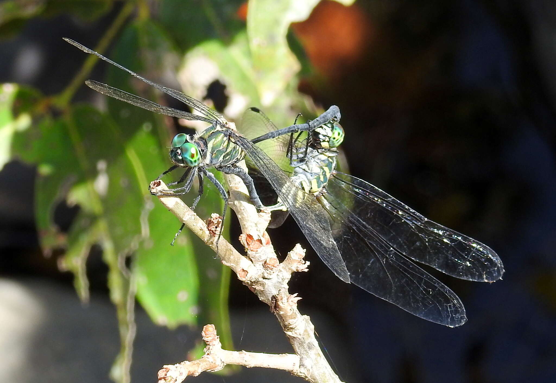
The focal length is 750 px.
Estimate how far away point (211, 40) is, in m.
0.181
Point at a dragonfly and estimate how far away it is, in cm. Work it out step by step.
Location: (228, 158)
Endpoints: (66, 40), (348, 273)
Span in the image = sqrt((348 - 66)^2 + (273 - 40)^2) = 366 px
Real span ≈ 6.7 cm
Distance = focal length * real span / span in the image = 750 * 6.7 / 366 = 13.7 cm
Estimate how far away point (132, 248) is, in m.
0.174
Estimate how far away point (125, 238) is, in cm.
17.5
